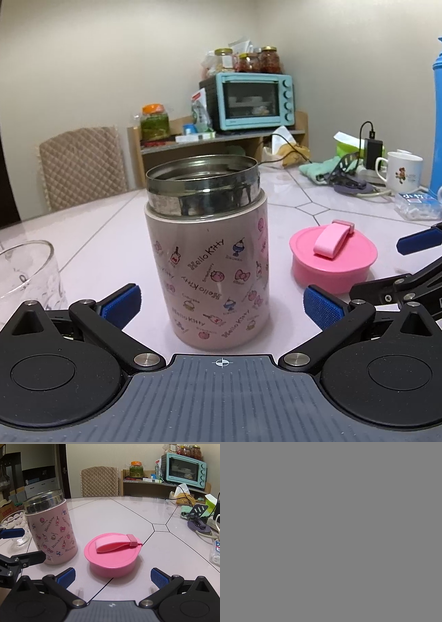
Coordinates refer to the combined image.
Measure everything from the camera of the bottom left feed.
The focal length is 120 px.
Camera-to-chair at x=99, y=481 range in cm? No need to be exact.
Roughly 118 cm from the viewpoint.
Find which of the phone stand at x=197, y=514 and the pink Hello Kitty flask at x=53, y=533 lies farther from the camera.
My answer is the phone stand.
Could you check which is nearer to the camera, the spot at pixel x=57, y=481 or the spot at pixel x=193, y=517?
The spot at pixel x=193, y=517, I think.
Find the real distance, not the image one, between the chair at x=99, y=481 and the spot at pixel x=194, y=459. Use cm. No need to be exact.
Estimated: 101 cm.
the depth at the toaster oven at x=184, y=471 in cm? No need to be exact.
Estimated at 84 cm.
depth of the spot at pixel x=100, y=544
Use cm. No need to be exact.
Roughly 18 cm from the viewpoint.
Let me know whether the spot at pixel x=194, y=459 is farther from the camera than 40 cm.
yes
